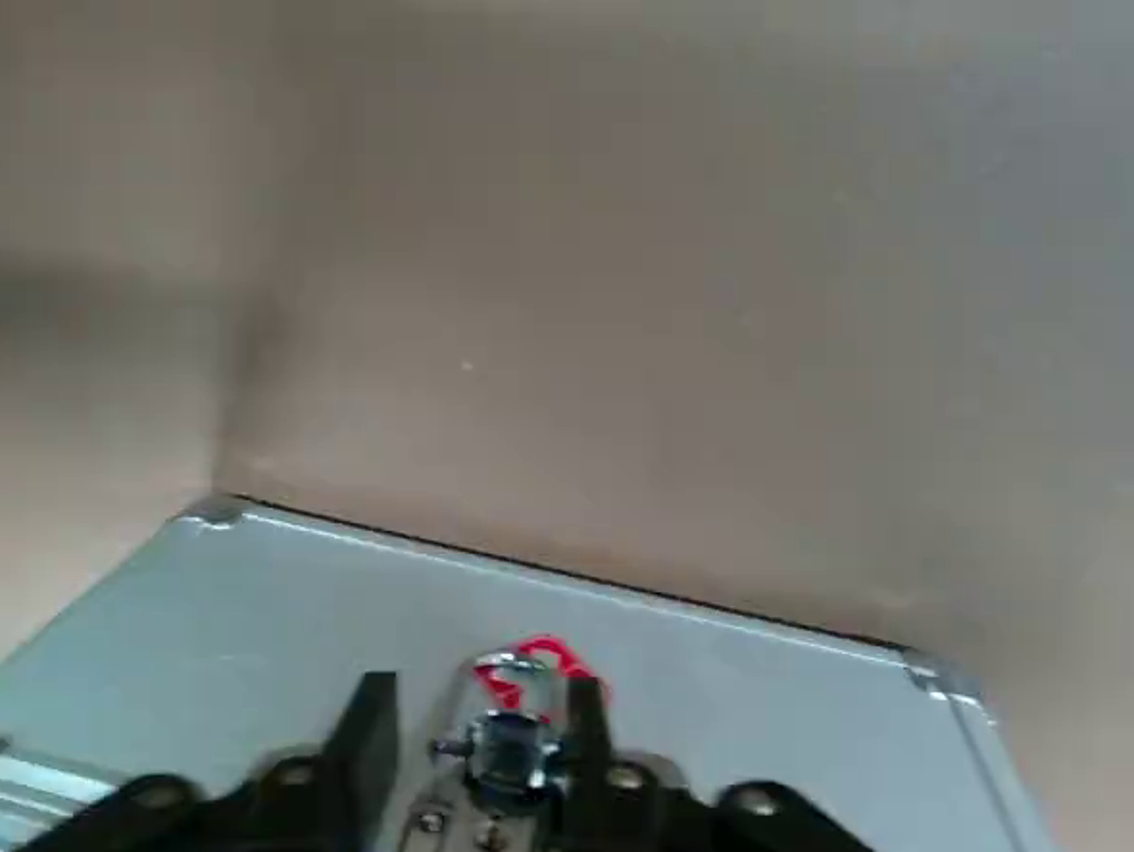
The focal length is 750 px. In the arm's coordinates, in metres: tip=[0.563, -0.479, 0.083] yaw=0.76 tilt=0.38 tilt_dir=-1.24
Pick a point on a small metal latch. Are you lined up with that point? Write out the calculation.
Small metal latch: pixel (510, 751)
Where the gripper would land: (482, 714)
Offset right in the image ~ 0.008 m
Offset up in the image ~ -0.002 m
Image right, in the arm's axes = (cos(yaw), sin(yaw)) = (cos(0.76), sin(0.76)) = (0.725, 0.689)
Image up, in the arm's axes = (-sin(yaw), cos(yaw)) = (-0.689, 0.725)
Move = offset right * image right + offset up * image up = 0.008 * (0.725, 0.689) + (-0.002) * (-0.689, 0.725) = (0.007, 0.004) m
New position = tip + move = (0.563, -0.479) + (0.007, 0.004) = (0.570, -0.475) m
Distance to move = sqrt(0.007**2 + 0.004**2) = 0.008 m
Lined up (within 0.02 m)? 0.008 < 0.02, so yes
